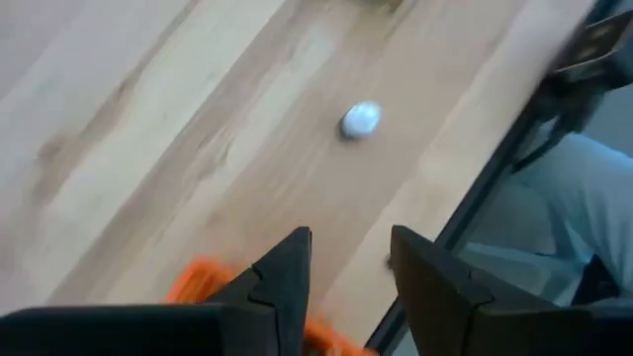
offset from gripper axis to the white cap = right: 1.7 centimeters, up: 2.3 centimeters
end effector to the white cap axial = 11.1 centimeters
